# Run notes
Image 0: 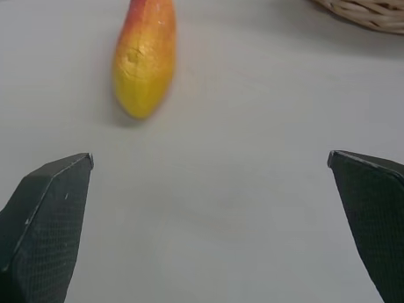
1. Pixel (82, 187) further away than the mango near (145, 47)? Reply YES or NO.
NO
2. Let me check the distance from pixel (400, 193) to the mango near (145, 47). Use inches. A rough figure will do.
roughly 7 inches
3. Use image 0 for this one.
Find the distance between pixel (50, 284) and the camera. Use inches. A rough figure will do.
roughly 3 inches
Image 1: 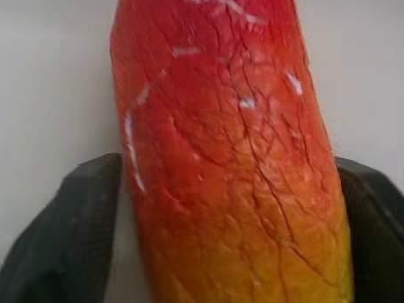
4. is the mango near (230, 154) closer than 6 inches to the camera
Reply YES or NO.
YES
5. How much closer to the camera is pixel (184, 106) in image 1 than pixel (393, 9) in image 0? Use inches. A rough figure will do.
8 inches
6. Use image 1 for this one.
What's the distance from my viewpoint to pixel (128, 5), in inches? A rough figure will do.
roughly 3 inches
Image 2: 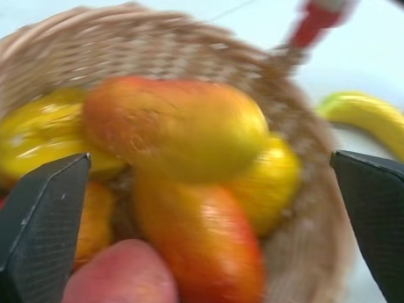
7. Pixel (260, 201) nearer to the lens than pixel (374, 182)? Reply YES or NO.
NO
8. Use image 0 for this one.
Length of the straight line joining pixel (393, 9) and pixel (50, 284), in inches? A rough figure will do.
roughly 12 inches
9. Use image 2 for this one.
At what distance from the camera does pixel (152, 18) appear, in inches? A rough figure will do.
roughly 8 inches
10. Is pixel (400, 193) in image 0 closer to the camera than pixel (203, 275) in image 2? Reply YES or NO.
YES
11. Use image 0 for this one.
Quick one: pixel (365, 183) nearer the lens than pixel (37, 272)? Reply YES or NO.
NO
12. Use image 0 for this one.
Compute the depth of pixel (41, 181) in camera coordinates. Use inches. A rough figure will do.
roughly 3 inches
